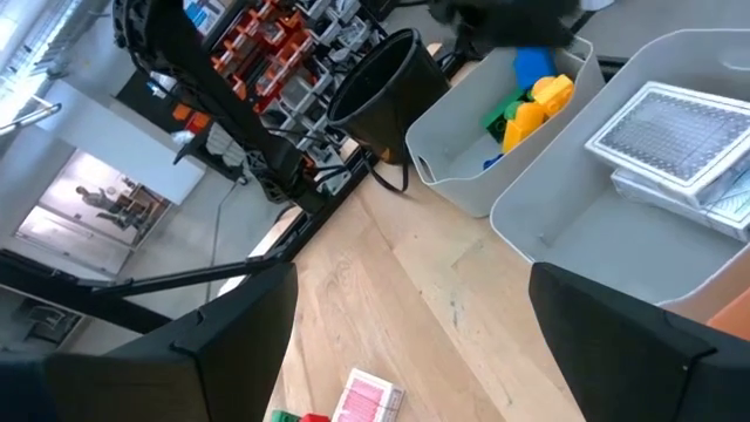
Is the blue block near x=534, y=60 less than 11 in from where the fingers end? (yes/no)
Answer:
no
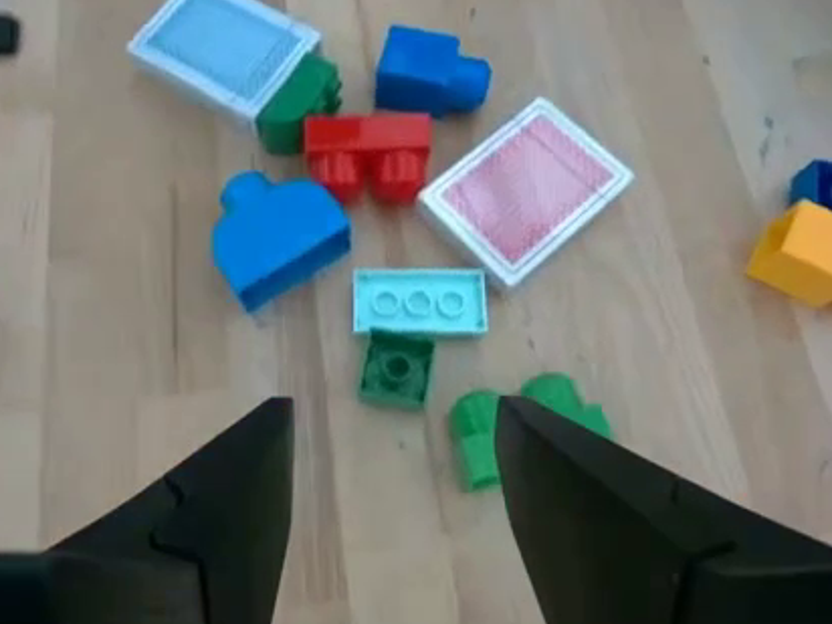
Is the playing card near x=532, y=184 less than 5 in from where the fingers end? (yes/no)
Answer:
no
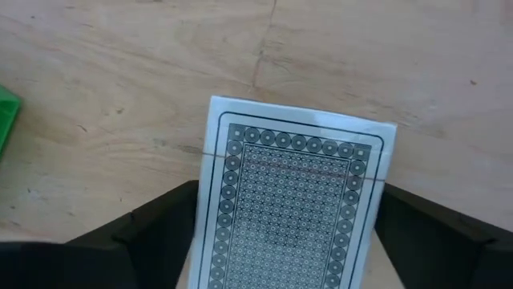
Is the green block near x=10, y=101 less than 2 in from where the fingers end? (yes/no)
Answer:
no
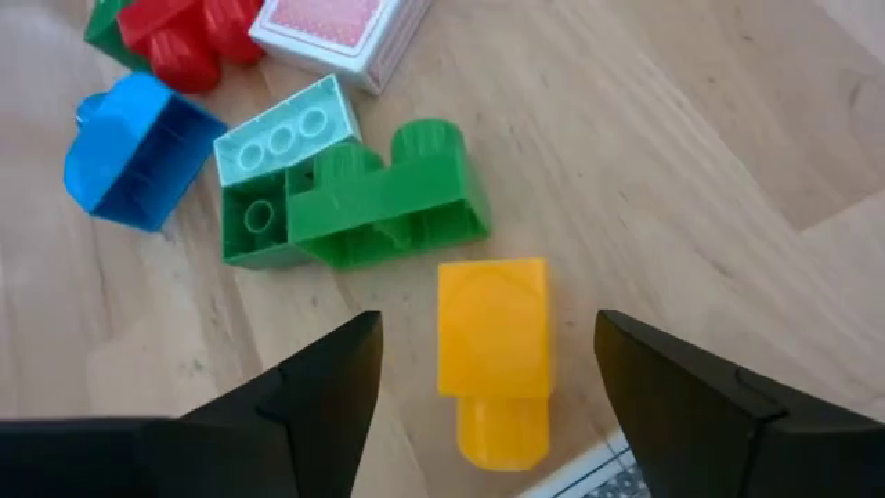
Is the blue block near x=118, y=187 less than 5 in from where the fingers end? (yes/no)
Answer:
no
